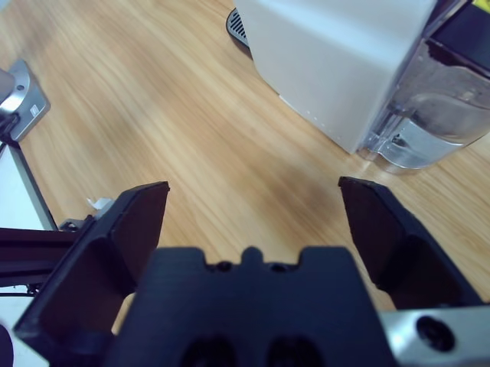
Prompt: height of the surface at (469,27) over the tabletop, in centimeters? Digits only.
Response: 16.7

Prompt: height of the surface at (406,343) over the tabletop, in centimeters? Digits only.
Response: 22.3

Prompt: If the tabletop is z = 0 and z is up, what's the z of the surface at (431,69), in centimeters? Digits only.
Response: 15.1

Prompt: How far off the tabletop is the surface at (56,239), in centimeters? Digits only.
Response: 8.3

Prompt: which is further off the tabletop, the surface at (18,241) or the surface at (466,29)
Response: surface at (466,29)

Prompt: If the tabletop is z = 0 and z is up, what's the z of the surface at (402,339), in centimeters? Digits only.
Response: 22.3

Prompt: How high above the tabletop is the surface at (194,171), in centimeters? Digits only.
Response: 0.0

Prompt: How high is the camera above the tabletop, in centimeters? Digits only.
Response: 27.8

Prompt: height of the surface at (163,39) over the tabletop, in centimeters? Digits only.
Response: 0.0

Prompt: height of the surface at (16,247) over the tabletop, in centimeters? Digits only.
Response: 12.3

